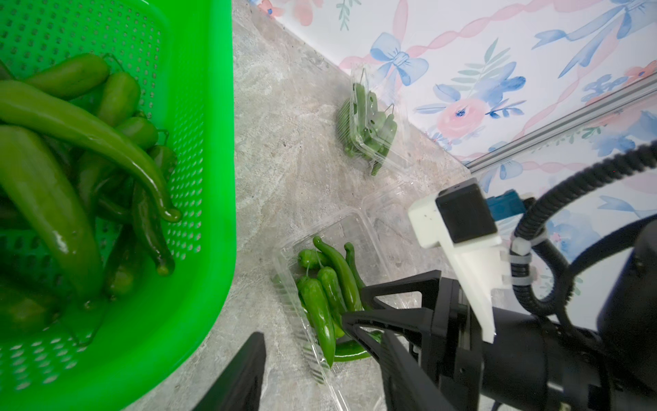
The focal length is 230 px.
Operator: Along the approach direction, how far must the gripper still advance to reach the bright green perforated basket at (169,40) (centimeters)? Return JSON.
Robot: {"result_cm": 24.3}
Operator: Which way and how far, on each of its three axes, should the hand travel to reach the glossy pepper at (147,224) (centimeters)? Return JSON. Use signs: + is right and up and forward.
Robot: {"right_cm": -12.3, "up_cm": 0.7, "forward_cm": 7.6}
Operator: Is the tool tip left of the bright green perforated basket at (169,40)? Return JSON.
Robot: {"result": false}
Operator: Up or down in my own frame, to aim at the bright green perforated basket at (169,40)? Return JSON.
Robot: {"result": "up"}
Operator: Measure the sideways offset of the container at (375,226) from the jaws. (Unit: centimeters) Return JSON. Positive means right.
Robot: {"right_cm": 8.4}
